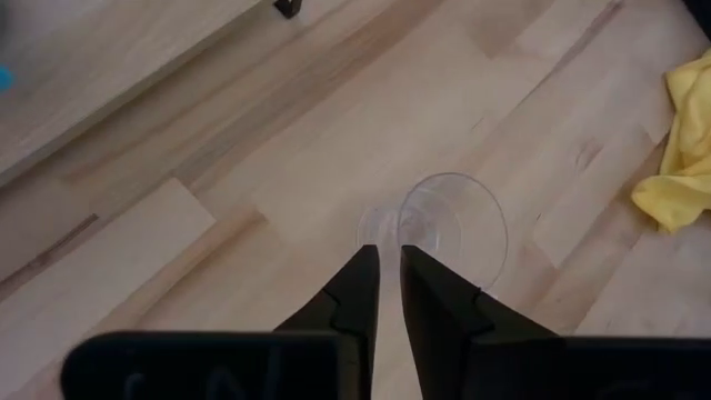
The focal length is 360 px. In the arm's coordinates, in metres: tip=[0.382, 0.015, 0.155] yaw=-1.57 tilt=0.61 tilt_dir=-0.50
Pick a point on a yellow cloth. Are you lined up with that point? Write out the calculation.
Yellow cloth: at (672, 195)
Where the gripper would land if it went straight down: (301, 268)
Error right in the image ≈ 0.349 m
Error up in the image ≈ 0.070 m
Image right, in the arm's axes = (cos(yaw), sin(yaw)) = (cos(-1.57), sin(-1.57)) = (0.001, -1.000)
Image up, in the arm's axes = (-sin(yaw), cos(yaw)) = (1.000, 0.001)
Move = error right * image right + error up * image up = 0.349 * (0.001, -1.000) + 0.070 * (1.000, 0.001) = (0.070, -0.349) m
Target = tip + move = (0.382, 0.015) + (0.070, -0.349) = (0.452, -0.334) m
Distance to move = sqrt(0.070^2 + (-0.349)^2) = 0.356 m
Lined up (within 0.02 m)? 0.356 >= 0.02, so no
